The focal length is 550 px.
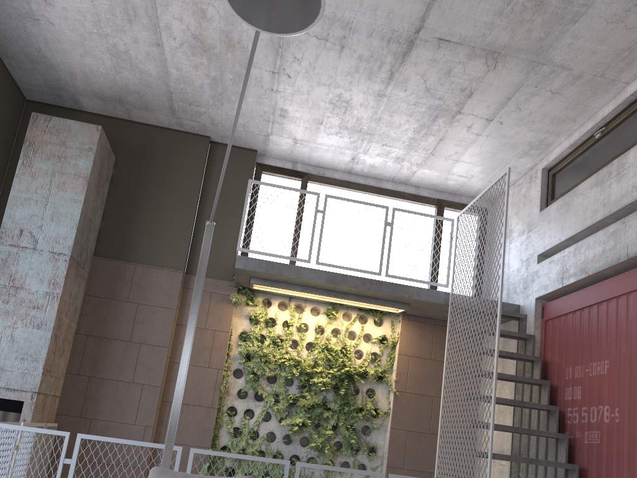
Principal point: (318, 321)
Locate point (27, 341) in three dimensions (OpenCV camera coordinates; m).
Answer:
(-3.17, 0.22, 5.95)

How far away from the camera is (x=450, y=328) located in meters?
6.61

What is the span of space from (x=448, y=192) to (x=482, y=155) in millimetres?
1170

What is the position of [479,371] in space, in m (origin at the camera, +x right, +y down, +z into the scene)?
(1.65, 0.52, 5.60)

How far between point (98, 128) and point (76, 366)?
9.51ft

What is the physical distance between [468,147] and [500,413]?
11.4 ft

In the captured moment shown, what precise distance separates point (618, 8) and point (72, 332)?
658 centimetres

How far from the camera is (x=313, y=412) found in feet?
23.9

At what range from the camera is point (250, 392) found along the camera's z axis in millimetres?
7165

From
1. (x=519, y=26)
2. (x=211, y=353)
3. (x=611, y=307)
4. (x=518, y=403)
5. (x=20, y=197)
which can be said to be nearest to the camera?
(x=519, y=26)

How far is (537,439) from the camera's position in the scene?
611 centimetres

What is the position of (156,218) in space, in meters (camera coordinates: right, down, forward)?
(-2.16, -1.37, 7.26)

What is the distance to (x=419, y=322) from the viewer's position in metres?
7.62

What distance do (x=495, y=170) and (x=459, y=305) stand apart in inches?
90.0

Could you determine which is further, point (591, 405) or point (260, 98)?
point (260, 98)

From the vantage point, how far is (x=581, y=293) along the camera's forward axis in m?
5.92

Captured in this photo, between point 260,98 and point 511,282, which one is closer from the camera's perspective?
point 260,98

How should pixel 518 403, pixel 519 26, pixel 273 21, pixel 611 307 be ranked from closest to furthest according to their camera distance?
pixel 273 21, pixel 519 26, pixel 611 307, pixel 518 403

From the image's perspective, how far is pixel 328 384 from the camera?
7266 mm

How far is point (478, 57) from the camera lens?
5434mm

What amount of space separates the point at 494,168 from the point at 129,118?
502 cm

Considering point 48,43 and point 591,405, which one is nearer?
point 591,405

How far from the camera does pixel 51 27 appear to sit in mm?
5840
